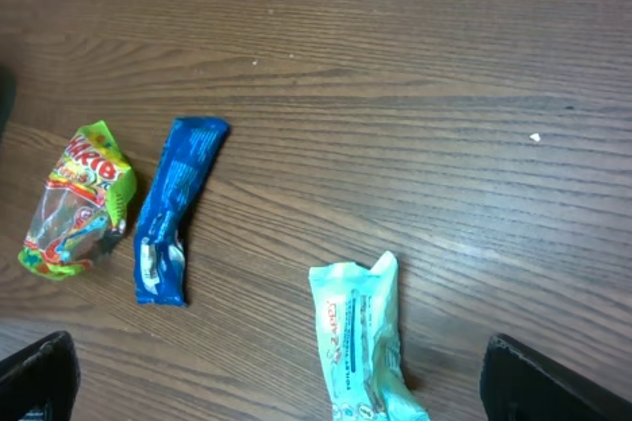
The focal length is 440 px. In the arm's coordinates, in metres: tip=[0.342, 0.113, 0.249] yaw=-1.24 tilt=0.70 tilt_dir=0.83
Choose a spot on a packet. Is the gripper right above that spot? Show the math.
Packet: pixel (378, 412)
Going straight down, the gripper lands at: (406, 298)
Gap right in the picture ~ -0.015 m
Gap up in the picture ~ -0.070 m
Picture right, in the arm's axes = (cos(yaw), sin(yaw)) = (cos(-1.24), sin(-1.24)) = (0.325, -0.946)
Picture up, in the arm's axes = (-sin(yaw), cos(yaw)) = (0.946, 0.325)
Move = gap right * picture right + gap up * picture up = -0.015 * (0.325, -0.946) + (-0.070) * (0.946, 0.325) = (-0.071, -0.009) m
Goal = tip + move = (0.342, 0.113) + (-0.071, -0.009) = (0.271, 0.104) m
Distance to move = sqrt((-0.071)**2 + (-0.009)**2) = 0.072 m
Lined up (within 0.02 m)? 0.072 >= 0.02, so no
